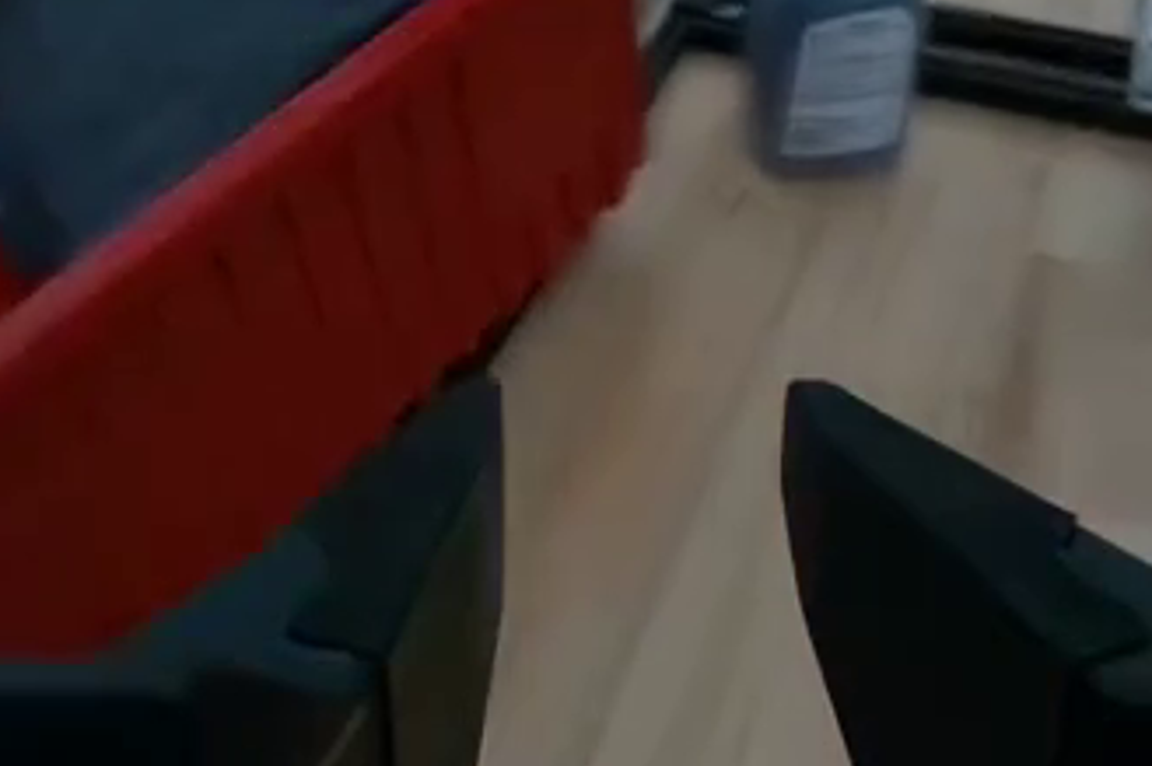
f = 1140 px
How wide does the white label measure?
Looks like 65mm.

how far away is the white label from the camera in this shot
Approximately 619mm.

